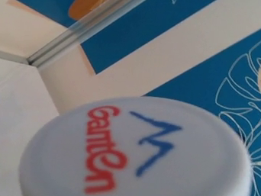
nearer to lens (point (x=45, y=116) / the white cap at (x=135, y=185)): The white cap at (x=135, y=185).
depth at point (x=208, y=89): 741 mm.
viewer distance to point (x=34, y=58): 815 mm.
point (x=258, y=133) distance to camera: 708 mm.
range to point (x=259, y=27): 719 mm.
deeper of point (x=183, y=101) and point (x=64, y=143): Point (x=183, y=101).
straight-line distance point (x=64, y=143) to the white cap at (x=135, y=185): 24 mm.
